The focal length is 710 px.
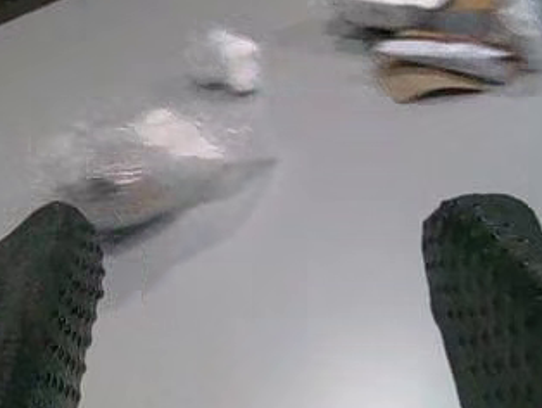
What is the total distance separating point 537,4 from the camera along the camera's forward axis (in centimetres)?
52.3

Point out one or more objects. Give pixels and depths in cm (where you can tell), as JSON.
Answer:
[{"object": "crumpled clear plastic bag", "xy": [147, 159]}, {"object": "small white paper wad", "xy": [226, 59], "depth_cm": 54.1}]

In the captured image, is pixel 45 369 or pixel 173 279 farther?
pixel 173 279

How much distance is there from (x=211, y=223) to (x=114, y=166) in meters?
0.070

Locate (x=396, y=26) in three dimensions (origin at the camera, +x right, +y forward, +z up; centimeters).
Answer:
(10.3, 58.8, 14.6)

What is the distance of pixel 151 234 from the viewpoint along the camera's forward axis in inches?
15.84

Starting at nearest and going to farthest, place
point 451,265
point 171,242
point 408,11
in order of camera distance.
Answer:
point 451,265 → point 171,242 → point 408,11

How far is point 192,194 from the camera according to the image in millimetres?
400

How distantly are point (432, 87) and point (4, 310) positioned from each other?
46.6 centimetres

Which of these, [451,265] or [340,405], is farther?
[340,405]

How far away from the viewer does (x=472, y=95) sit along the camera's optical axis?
1.669ft

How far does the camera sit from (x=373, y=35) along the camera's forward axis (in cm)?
62.9

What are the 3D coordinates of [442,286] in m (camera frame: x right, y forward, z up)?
(0.023, 0.100, -0.011)

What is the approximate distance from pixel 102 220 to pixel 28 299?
0.977ft

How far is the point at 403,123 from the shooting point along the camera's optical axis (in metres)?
0.484

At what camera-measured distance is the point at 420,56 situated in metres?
0.523

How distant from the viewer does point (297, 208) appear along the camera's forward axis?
1.337 ft
